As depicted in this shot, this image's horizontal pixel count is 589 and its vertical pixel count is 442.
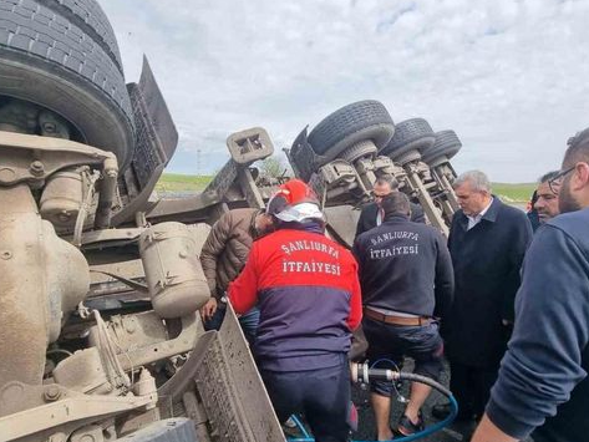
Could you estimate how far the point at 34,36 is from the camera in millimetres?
1542

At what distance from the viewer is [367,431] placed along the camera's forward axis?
120 inches

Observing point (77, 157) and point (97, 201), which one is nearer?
point (77, 157)

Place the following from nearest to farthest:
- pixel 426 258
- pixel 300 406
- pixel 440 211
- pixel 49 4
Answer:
pixel 49 4, pixel 300 406, pixel 426 258, pixel 440 211

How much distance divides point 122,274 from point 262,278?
88 centimetres

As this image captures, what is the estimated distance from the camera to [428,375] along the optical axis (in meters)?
2.92

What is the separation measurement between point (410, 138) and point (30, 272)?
5.59 metres

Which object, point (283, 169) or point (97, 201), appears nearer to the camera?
point (97, 201)

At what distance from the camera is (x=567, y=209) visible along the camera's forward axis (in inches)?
62.8

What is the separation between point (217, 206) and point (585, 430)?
3373 millimetres

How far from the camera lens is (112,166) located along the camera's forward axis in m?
1.81

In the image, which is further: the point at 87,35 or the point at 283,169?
the point at 283,169

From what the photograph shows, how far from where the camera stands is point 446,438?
294 cm

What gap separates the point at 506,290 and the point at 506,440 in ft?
5.63

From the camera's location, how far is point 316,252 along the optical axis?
85.9 inches

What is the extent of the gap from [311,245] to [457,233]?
4.94ft

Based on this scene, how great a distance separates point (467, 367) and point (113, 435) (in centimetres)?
267

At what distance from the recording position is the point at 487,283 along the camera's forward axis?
2.87 m

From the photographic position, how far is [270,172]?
4969 mm

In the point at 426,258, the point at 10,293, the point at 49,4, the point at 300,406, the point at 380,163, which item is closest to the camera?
the point at 10,293

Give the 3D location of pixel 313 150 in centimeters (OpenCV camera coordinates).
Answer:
(23, -88, 522)

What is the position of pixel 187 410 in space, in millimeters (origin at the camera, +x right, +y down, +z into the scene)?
(-507, 895, 1999)

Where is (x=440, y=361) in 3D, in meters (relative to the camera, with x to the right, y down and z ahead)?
(1.02, 0.98, 2.98)
